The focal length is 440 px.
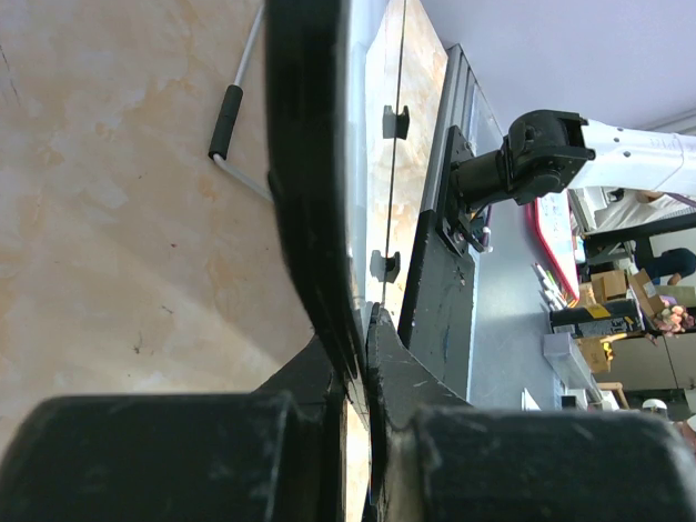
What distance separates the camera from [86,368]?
6.92 inches

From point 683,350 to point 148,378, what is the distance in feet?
10.564

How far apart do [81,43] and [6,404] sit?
0.161 m

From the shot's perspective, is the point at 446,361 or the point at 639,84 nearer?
the point at 446,361

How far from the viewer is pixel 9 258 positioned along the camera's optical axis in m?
0.164

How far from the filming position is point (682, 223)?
2347mm

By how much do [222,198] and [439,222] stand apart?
0.279 metres

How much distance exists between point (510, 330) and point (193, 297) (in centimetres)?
49.2

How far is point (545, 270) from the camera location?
82.4 centimetres

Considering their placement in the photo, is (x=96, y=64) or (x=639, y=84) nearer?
(x=96, y=64)

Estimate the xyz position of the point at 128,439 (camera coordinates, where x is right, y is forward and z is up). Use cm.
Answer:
(-1.7, 3.3, -1.4)

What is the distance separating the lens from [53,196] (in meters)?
0.180

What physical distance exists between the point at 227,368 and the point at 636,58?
0.783m

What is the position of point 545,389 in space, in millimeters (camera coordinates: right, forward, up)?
(314, 679, -204)

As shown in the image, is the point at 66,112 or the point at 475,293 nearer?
the point at 66,112

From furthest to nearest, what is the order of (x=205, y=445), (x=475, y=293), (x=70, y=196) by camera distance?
1. (x=475, y=293)
2. (x=70, y=196)
3. (x=205, y=445)

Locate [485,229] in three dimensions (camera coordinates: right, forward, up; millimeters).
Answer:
(181, 567, 41)

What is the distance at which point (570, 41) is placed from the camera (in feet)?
2.217

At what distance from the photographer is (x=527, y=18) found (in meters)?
0.662

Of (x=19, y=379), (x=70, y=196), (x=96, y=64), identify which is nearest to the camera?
(x=19, y=379)

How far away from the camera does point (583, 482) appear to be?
0.029 meters

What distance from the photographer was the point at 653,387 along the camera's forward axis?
8.755 ft

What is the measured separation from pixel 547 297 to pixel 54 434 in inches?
33.86
